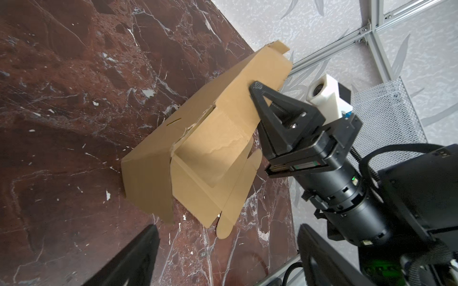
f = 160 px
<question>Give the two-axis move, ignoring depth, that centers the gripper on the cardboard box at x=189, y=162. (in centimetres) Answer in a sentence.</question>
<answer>The alignment correction needed for the cardboard box at x=189, y=162 in the gripper's frame is 3.4 centimetres to the left and 0.9 centimetres up.</answer>
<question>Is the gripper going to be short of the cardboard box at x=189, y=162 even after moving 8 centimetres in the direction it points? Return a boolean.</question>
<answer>False</answer>
